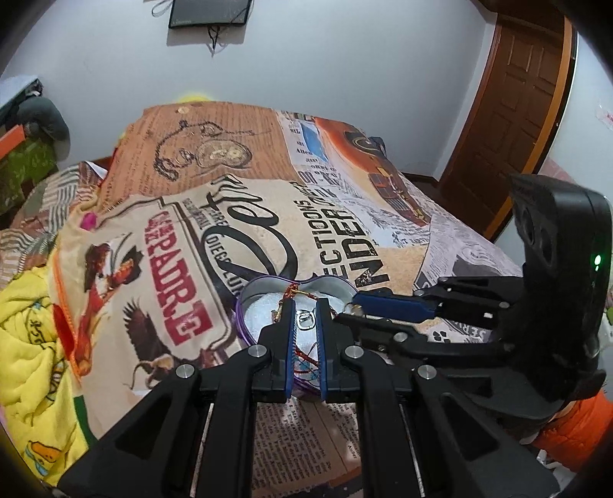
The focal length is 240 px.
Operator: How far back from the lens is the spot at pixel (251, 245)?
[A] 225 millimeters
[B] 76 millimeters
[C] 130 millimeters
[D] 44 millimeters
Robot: [A] 225 millimeters
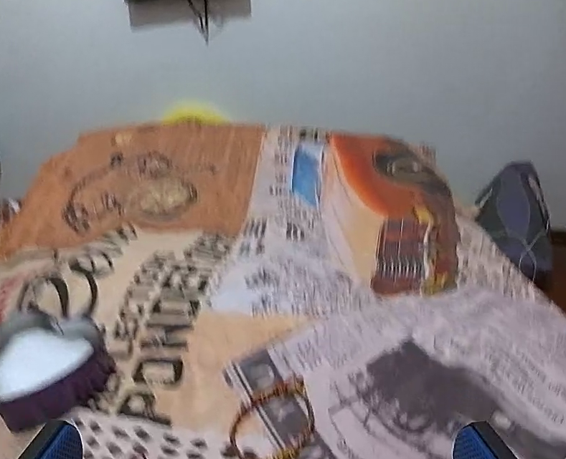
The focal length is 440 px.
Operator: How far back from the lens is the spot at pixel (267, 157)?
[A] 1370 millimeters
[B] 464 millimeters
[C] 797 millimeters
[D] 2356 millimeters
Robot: [C] 797 millimeters
